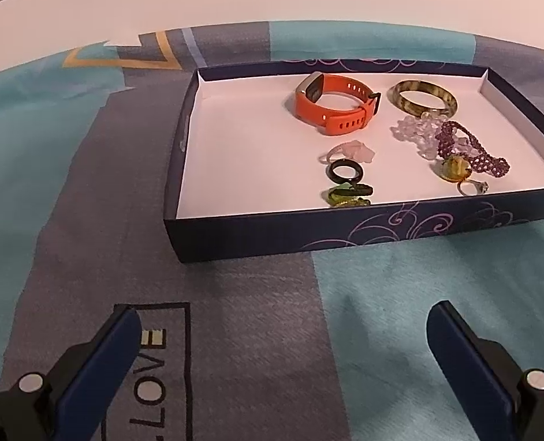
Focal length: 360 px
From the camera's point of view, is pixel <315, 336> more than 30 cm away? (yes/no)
no
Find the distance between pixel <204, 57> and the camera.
35.1 cm
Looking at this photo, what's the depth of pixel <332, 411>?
12.8 cm
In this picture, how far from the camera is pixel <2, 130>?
30.3 cm
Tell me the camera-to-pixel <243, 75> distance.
29.4 cm
